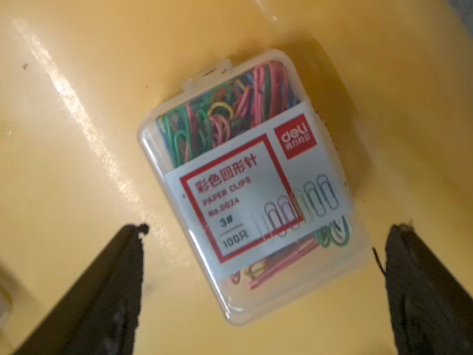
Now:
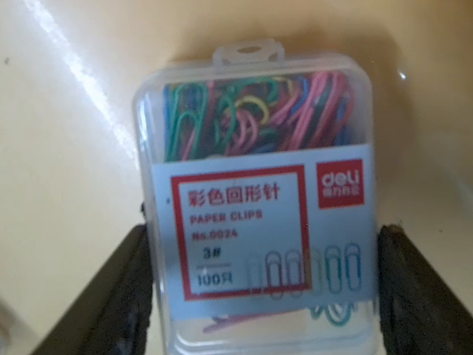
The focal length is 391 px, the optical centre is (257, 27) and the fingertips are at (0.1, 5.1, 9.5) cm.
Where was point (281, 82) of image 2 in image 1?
[233, 83]
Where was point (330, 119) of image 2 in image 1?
[276, 96]
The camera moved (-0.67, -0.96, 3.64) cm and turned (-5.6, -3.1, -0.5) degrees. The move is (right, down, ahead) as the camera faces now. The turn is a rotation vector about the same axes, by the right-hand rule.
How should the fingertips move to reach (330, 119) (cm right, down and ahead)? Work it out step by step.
In image 1: (276, 96)
Lens distortion: small
With the camera's turn undone = (276, 96) rotated by (5.6, 3.1, 0.5) degrees = (296, 58)
Parallax in y = 58 - 119 = -61 px
Pixels from centre = 58 - 27 = 31 px
Depth = (focal length · move down - pixels from centre · move ahead) / parallax = (391 · (-0.96) - 31 · 3.64) / (-61) = (-375.36 - 112.84) / (-61) = -488.2 / (-61) = 8.0 cm
Right of the camera ≈ 1.5 cm
Down from the camera ≈ 1.7 cm
From the fingertips = (right, down, depth) - fingertips = (1.5, 1.7, 8.0) - (0.1, 5.1, 9.5) = (1.4, -3.4, -1.5) cm
Between the fingers? no
